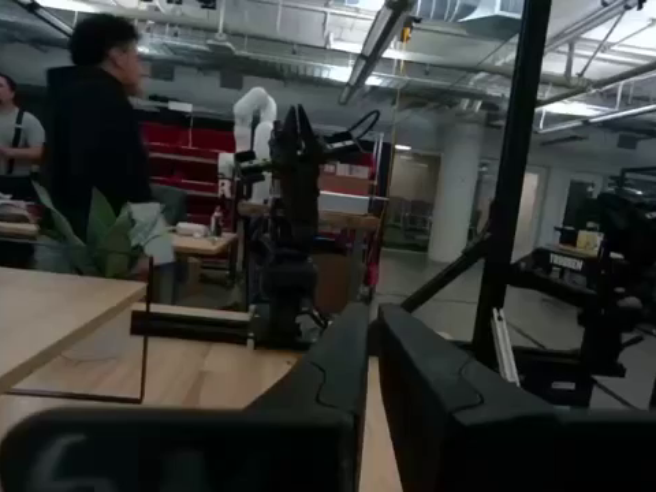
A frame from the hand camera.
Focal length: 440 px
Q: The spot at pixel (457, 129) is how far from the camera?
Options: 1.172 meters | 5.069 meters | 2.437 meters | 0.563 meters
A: 5.069 meters
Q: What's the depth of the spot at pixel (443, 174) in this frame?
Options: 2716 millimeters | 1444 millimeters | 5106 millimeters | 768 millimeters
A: 5106 millimeters
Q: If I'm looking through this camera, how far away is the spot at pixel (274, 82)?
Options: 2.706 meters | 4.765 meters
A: 4.765 meters
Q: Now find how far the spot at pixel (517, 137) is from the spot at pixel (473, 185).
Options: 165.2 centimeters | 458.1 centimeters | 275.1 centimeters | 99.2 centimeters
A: 458.1 centimeters
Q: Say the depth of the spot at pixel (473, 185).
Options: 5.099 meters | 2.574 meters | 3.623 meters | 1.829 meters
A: 5.099 meters
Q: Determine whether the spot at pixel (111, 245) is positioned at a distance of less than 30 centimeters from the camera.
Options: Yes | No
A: No
